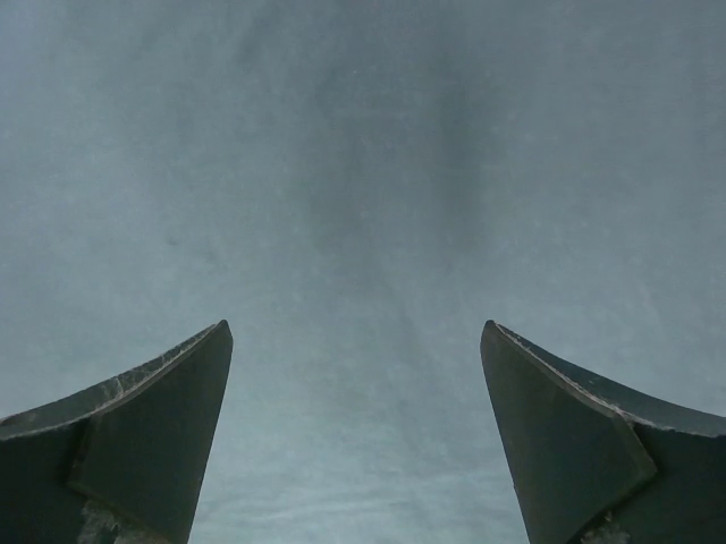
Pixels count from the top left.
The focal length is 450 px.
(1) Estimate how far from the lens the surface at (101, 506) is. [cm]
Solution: 7.5 centimetres
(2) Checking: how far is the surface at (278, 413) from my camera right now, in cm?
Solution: 27.5 centimetres
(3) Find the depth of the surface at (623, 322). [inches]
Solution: 9.3 inches
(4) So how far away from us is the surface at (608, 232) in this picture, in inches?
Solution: 8.6 inches
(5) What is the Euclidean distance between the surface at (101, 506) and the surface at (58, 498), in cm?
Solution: 1.2 centimetres
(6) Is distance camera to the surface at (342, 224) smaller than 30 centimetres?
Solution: Yes
